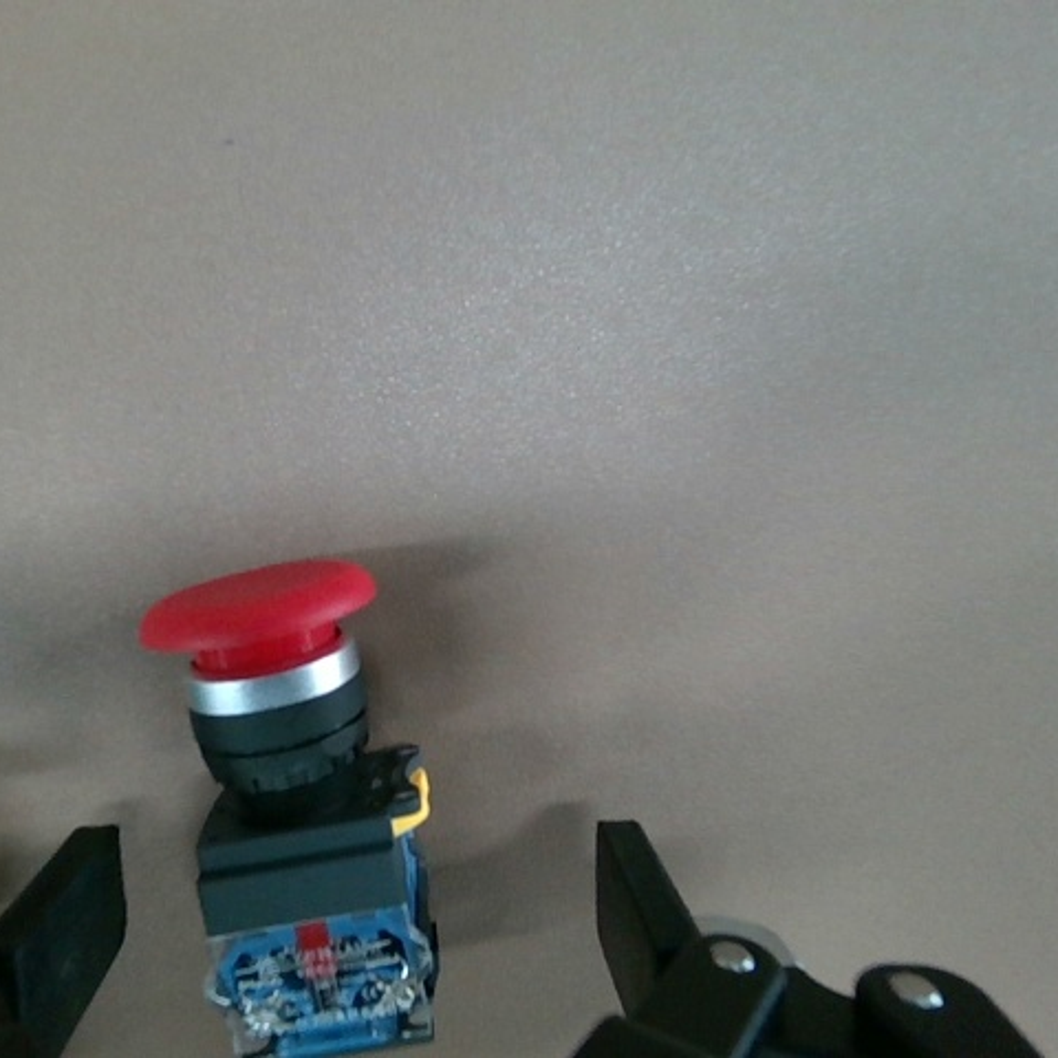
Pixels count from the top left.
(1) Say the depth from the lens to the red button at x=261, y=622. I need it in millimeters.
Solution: 136
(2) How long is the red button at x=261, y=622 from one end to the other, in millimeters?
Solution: 38
